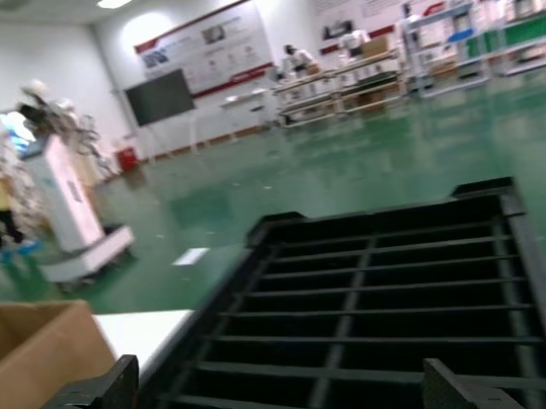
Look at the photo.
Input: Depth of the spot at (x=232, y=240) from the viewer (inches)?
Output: 121.6 in
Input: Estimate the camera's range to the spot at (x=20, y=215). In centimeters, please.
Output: 564.0 cm
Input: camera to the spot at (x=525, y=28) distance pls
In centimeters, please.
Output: 519.5 cm
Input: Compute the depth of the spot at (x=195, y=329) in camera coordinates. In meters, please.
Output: 0.416 m
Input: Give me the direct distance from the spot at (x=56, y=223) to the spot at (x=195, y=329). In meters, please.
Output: 3.209 m
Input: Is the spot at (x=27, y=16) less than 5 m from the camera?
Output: No
